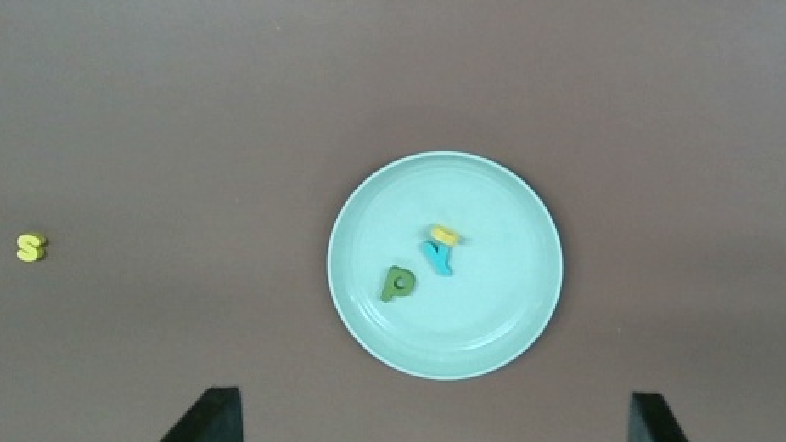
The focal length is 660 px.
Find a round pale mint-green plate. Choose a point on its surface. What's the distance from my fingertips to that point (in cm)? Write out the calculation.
Where the fingertips would meet: pixel (441, 407), depth ~ 16.4 cm
Round pale mint-green plate: pixel (467, 322), depth ~ 58.0 cm
Forward = object depth - fingertip depth = 58.0 - 16.4 = 41.6 cm
Right of the fingertips ~ -0.4 cm
Down from the fingertips ~ 7.6 cm
Total distance = sqrt(forward**2 + right**2 + down**2) = sqrt(41.6**2 + (-0.4)**2 + 7.6**2) = 42.3 cm
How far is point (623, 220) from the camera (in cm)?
56.8
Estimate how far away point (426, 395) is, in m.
0.594
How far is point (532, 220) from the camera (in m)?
0.554
